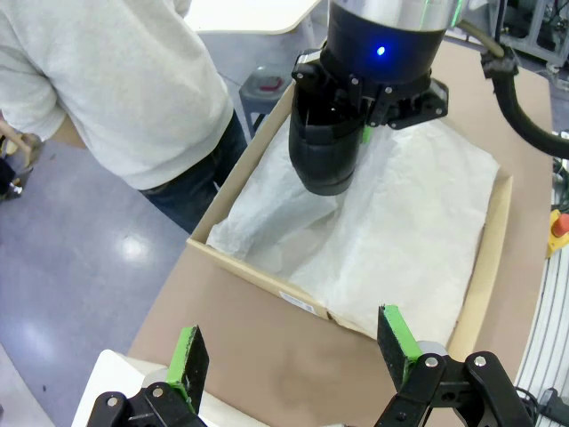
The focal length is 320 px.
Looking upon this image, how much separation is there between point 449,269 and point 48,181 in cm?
301.0

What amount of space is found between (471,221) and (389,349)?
41.5 cm

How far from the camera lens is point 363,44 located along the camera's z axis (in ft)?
0.524

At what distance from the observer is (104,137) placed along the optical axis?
1.644 feet

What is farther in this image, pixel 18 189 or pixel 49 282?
pixel 18 189

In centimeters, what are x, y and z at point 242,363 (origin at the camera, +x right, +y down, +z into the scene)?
(-6.6, 22.4, 46.4)

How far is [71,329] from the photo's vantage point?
5.396ft

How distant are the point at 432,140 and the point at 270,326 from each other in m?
0.375

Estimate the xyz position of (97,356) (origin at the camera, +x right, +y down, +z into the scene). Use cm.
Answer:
(-108.8, 79.6, 153.5)

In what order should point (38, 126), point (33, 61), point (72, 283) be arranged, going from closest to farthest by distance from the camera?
1. point (33, 61)
2. point (38, 126)
3. point (72, 283)

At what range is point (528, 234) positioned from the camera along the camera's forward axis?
1.464 ft

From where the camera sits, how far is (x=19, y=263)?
2003 millimetres

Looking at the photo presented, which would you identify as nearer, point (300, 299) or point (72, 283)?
point (300, 299)

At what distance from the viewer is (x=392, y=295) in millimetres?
383

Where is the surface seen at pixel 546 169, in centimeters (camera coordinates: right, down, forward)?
(51.6, -9.7, 48.4)

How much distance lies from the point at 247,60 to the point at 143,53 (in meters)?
1.939

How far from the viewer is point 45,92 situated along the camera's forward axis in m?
0.372

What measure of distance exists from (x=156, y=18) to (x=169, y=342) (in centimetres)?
54.3

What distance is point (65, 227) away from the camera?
201.1cm

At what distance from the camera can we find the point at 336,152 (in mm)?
280

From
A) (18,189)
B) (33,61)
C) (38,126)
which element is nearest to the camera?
(33,61)

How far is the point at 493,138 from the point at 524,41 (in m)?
1.958
